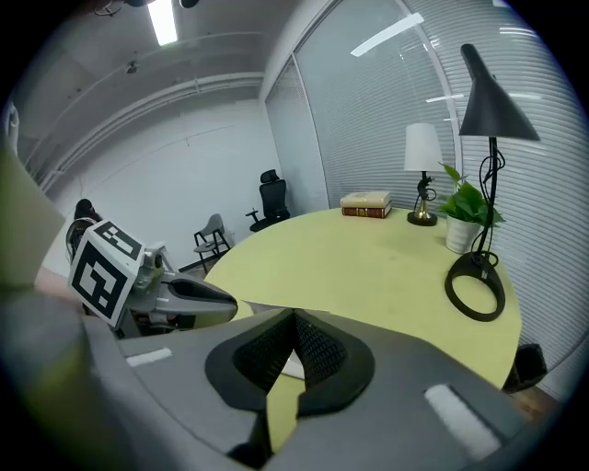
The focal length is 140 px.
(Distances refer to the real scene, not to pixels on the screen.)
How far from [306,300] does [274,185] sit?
6.633 feet

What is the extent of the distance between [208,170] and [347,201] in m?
2.240

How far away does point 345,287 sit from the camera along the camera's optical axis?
11.04 inches

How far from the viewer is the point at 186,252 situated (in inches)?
81.99

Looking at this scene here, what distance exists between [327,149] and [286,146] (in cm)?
86.1

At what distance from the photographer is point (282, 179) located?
2008mm

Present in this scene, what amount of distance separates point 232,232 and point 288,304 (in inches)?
90.52

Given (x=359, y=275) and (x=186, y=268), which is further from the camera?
(x=186, y=268)

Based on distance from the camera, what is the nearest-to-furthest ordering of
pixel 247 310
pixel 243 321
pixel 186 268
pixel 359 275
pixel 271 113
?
pixel 243 321
pixel 247 310
pixel 359 275
pixel 271 113
pixel 186 268

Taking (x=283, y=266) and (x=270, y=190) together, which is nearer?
(x=283, y=266)

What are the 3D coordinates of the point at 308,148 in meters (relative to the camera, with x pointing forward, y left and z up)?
(1.342, -0.146, 0.952)

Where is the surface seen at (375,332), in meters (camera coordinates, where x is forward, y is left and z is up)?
(0.064, -0.046, -0.055)

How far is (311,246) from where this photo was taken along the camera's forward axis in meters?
0.487

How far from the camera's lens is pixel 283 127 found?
1.583 metres

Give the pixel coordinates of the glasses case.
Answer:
(262, 308)

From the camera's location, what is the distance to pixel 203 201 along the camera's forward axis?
2.000 m

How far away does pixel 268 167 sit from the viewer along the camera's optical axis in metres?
2.150

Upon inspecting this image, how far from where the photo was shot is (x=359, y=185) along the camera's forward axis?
982 millimetres
